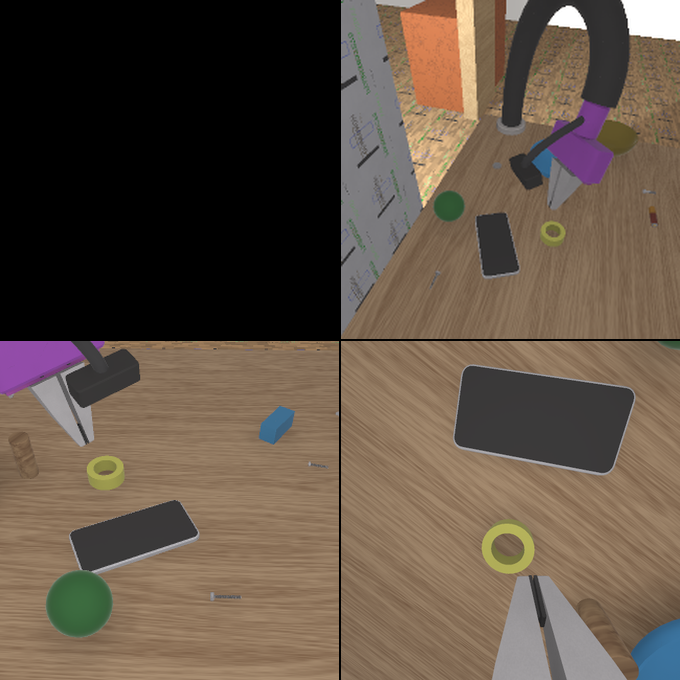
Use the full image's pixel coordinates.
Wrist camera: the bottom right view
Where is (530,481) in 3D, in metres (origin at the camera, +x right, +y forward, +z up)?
(0.018, 0.176, 0.028)

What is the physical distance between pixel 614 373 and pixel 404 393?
19.1 centimetres

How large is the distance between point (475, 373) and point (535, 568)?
0.195 metres

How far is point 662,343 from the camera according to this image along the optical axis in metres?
0.136

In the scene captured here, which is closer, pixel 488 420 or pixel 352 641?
pixel 488 420

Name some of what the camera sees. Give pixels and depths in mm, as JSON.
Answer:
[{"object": "phone", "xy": [542, 418], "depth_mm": 158}, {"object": "cylinder", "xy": [607, 636], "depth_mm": 148}]

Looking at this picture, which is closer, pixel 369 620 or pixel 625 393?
pixel 625 393

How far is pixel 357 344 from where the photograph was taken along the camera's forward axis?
0.538ft

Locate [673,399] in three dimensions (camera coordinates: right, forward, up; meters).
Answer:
(0.134, 0.157, 0.092)

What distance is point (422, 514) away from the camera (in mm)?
190

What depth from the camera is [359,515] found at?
0.644 ft

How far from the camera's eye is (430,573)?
203 mm

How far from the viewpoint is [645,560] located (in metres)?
0.183

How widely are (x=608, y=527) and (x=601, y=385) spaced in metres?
0.123

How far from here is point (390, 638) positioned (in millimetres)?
225

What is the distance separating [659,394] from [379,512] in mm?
293

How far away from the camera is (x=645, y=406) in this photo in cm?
15.9
